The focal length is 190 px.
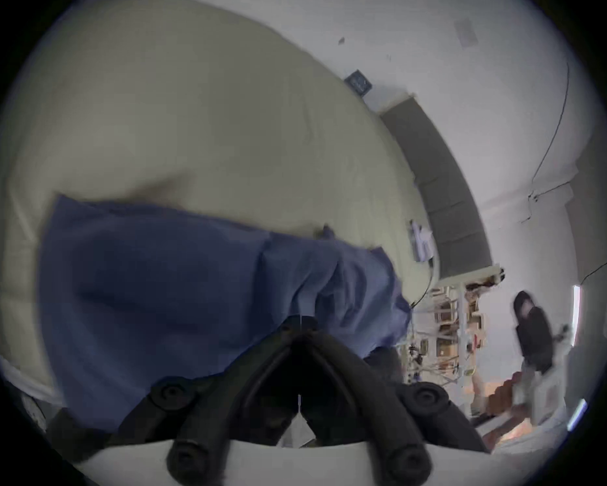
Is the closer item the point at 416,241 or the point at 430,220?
the point at 416,241

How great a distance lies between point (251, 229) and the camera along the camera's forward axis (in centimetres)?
15.0

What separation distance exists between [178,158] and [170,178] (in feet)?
0.063

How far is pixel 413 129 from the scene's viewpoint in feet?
2.732

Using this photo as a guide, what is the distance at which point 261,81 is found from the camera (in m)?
0.218

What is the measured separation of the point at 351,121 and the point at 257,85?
0.353 metres

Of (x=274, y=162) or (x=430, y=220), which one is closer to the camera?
(x=274, y=162)

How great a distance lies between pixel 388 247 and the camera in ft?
1.208

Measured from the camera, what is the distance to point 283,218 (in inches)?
7.16

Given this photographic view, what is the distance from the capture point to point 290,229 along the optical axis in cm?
18.6

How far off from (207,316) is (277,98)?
305 millimetres

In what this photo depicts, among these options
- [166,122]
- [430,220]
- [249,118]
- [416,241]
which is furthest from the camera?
[430,220]

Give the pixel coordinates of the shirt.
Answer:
[159, 277]

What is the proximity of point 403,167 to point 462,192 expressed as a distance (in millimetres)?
326

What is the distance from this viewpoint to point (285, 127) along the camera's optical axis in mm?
223

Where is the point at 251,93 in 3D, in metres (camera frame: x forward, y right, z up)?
(0.195, -0.071, 0.205)

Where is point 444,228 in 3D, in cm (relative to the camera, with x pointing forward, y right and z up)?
(70.0, 65.5, 6.4)

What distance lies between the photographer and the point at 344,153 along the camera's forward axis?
0.336 metres
